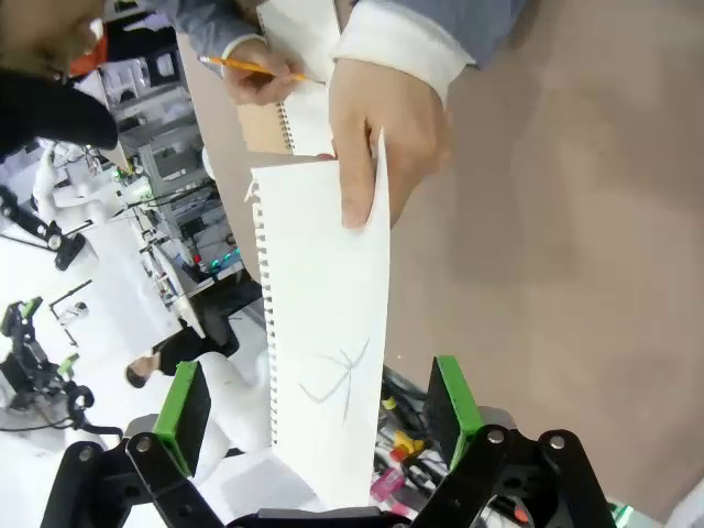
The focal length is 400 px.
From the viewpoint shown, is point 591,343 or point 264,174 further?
point 591,343

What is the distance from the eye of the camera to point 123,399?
97.55 inches

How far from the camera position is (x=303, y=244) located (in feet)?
0.78

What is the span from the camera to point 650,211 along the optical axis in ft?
0.72

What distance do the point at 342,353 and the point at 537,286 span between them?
0.20m

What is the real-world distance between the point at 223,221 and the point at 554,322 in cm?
307.6

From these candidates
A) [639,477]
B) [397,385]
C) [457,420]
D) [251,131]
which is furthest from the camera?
[397,385]

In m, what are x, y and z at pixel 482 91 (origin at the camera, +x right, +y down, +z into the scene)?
(0.101, -0.142, 0.279)

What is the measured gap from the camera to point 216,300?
9.202 ft

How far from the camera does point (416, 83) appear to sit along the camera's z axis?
7.42 inches

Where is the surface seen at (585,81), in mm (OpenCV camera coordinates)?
(156, -128, 213)

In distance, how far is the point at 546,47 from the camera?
0.22 meters

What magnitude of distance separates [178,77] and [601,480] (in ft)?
9.34

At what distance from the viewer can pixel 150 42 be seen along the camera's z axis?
1.85m

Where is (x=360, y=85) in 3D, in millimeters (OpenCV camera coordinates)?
(4, -97, 190)

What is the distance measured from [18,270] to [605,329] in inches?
134.26

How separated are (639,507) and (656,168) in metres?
0.40

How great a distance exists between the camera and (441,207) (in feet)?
1.23

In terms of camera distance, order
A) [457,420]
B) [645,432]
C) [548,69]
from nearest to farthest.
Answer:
[457,420] < [548,69] < [645,432]

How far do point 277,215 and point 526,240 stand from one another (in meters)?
0.21

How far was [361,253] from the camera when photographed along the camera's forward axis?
0.21 meters

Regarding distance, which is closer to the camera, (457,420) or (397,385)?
(457,420)

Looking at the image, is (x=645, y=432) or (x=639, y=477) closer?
(x=645, y=432)
